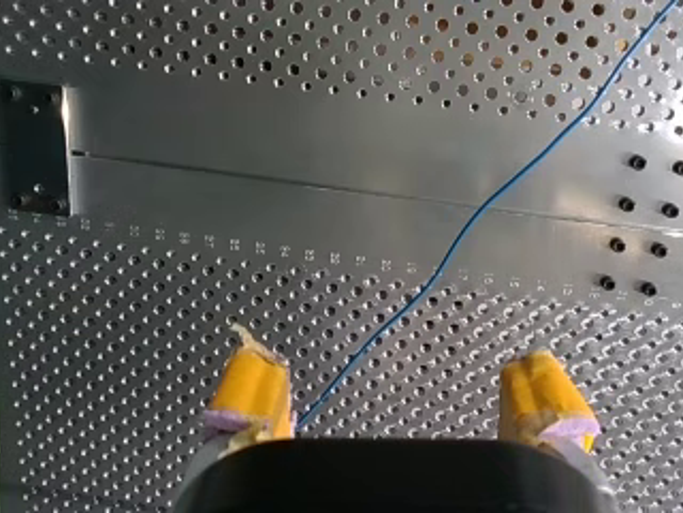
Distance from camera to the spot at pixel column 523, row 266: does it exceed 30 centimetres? Yes
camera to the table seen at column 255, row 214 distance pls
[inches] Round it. 20 inches
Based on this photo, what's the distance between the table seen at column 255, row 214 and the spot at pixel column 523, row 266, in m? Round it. 0.21 metres
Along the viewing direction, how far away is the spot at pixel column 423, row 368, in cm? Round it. 52 centimetres
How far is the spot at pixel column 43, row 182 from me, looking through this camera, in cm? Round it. 52 centimetres
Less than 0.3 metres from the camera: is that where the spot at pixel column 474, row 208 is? No
